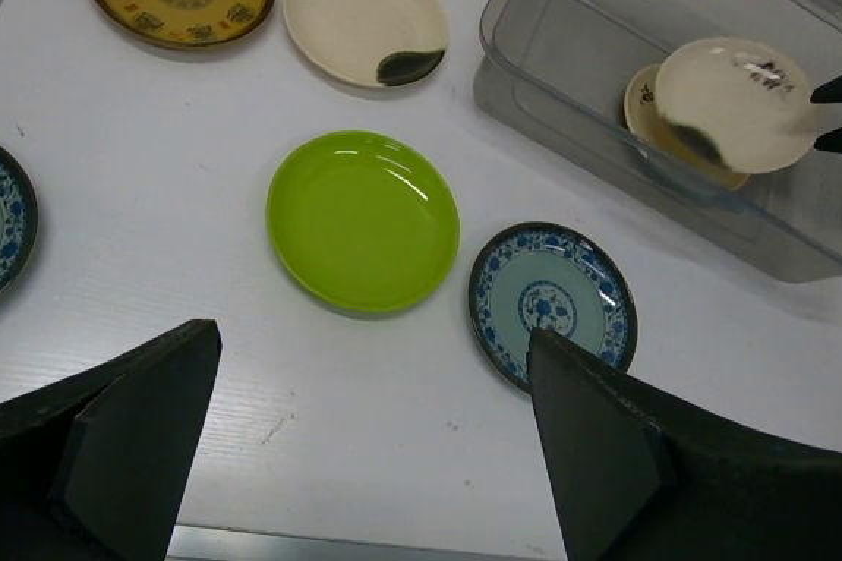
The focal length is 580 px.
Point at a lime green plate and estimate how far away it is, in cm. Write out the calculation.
Location: (360, 213)
Opposite edges: (268, 221), (459, 221)
Apparent size = 459 − 268 = 191 px
Physical size ≈ 14.9 cm
Distance = focal length × physical size / apparent size = 580 × 14.9 / 191 = 45.2 cm
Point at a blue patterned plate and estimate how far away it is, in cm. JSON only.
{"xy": [541, 276], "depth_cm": 47.7}
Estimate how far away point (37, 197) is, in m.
0.392
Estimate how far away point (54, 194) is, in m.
0.396
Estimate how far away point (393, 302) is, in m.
0.428
